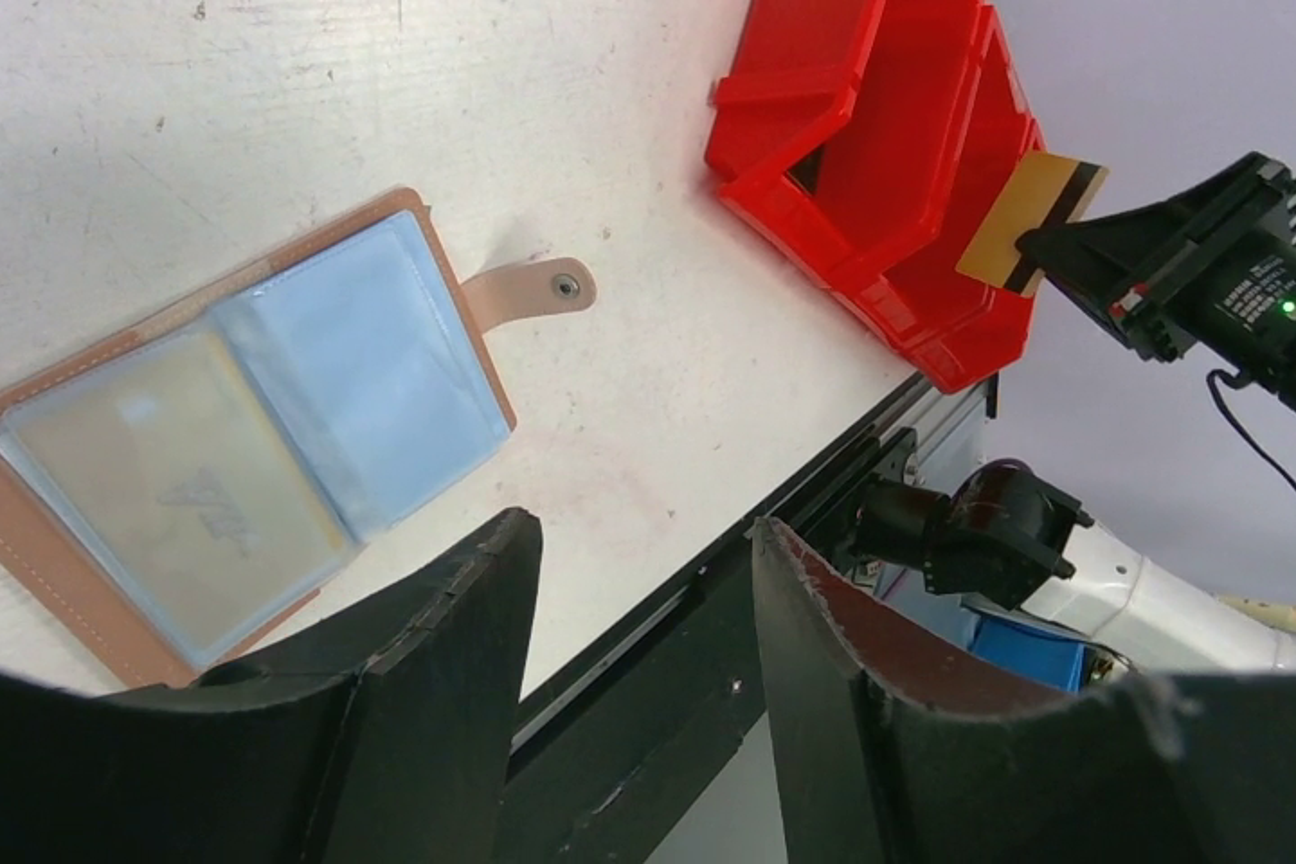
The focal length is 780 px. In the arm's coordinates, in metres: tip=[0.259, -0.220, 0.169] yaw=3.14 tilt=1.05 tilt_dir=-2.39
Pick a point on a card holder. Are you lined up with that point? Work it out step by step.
Card holder: at (182, 472)
Where the gripper would land, going straight down: (269, 418)
Offset right in the picture ≈ -0.027 m
Offset up in the picture ≈ -0.012 m
Picture right, in the arm's axes = (cos(yaw), sin(yaw)) = (cos(3.14), sin(3.14)) = (-1.000, 0.002)
Picture up, in the arm's axes = (-sin(yaw), cos(yaw)) = (-0.002, -1.000)
Move = offset right · picture right + offset up · picture up = -0.027 · (-1.000, 0.002) + (-0.012) · (-0.002, -1.000) = (0.027, 0.012) m
Goal = tip + move = (0.259, -0.220) + (0.027, 0.012) = (0.286, -0.208) m
Length of the move = √(0.027² + 0.012²) = 0.030 m
Lined up (within 0.02 m)? 0.030 ≥ 0.02, so no
